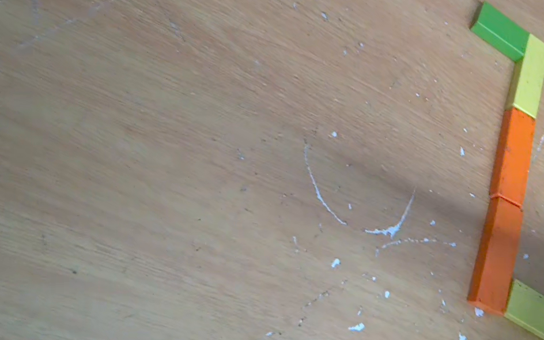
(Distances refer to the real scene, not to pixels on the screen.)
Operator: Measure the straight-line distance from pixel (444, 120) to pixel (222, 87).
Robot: About 18.7 cm
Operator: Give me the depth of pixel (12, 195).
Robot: About 27.9 cm
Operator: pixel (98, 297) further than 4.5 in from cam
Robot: Yes
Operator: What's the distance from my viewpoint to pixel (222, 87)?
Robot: About 30.7 cm
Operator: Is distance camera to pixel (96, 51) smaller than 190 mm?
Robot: No
